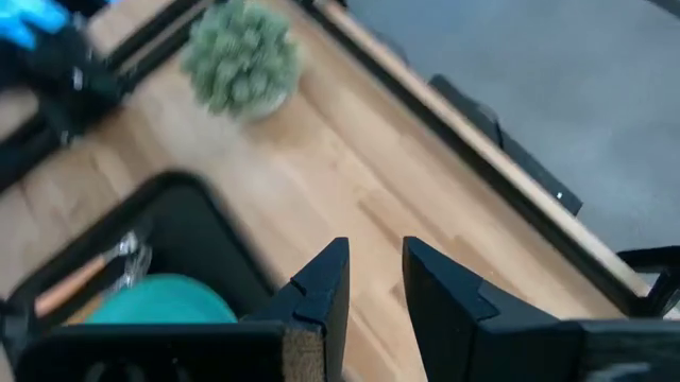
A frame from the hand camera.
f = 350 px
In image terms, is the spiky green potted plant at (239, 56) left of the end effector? yes
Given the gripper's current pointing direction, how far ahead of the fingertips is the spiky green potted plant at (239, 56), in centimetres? about 33.8 centimetres
